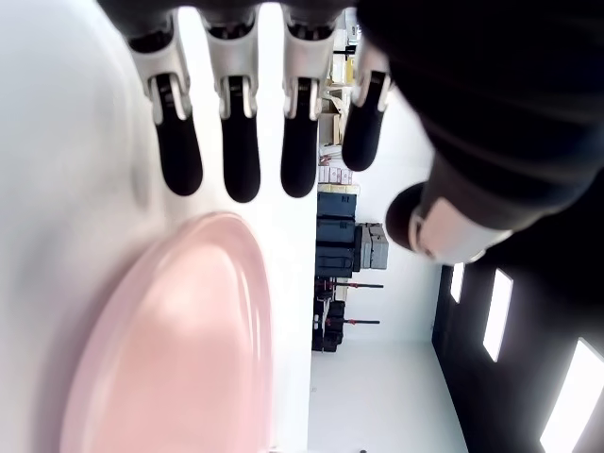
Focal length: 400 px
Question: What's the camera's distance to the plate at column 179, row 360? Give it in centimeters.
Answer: About 14.7 centimeters.

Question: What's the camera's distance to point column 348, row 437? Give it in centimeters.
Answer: About 315.8 centimeters.

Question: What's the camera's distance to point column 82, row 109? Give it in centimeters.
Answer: About 8.8 centimeters.

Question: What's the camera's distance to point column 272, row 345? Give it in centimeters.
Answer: About 22.6 centimeters.

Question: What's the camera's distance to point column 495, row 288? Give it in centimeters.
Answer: About 331.4 centimeters.

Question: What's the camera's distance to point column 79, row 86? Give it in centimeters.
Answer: About 8.5 centimeters.

